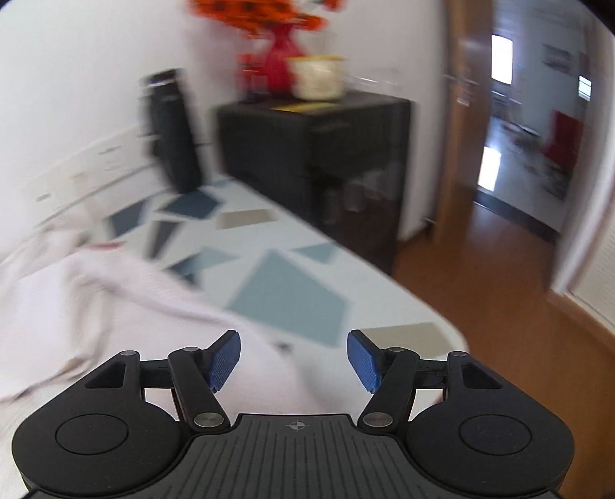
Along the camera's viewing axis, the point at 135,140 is 19.7 inches out.
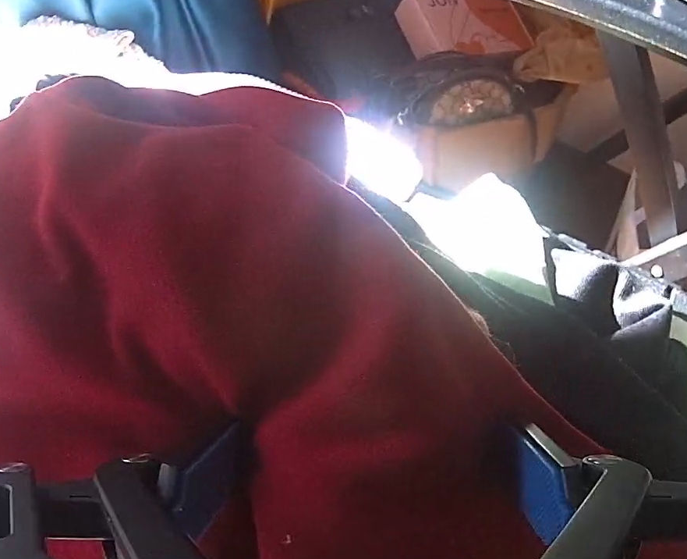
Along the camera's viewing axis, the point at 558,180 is 33.6 inches out.
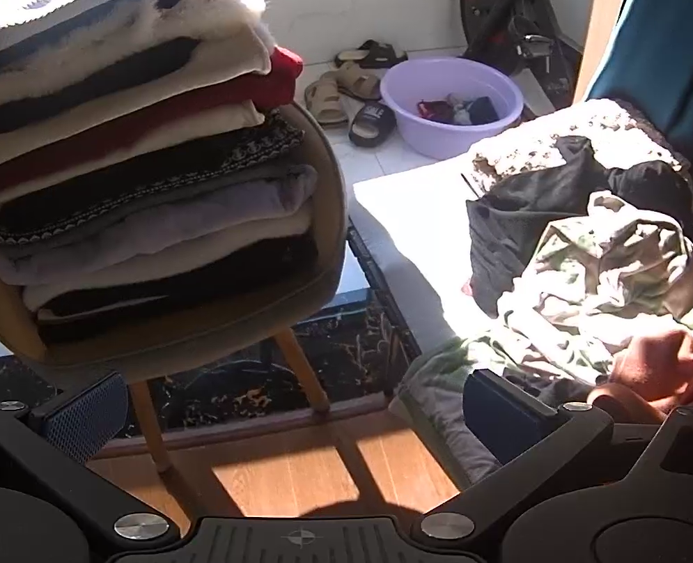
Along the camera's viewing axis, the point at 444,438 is 19.7 inches out.
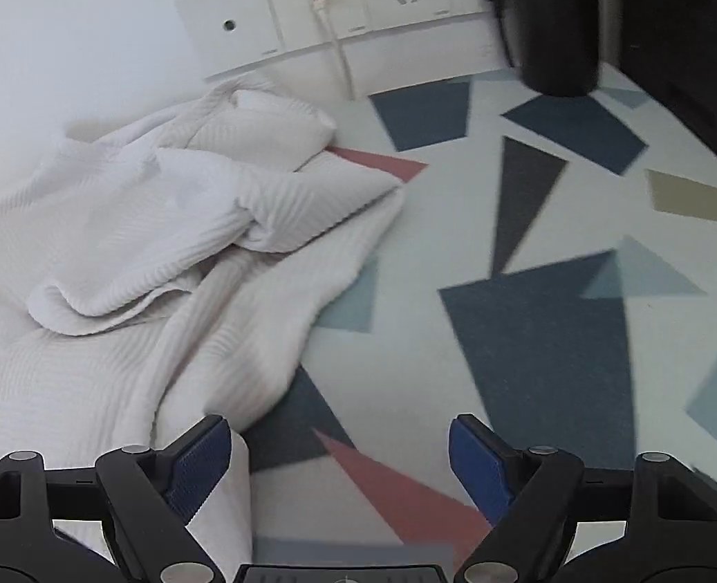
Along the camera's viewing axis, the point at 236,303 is 12.7 inches out.
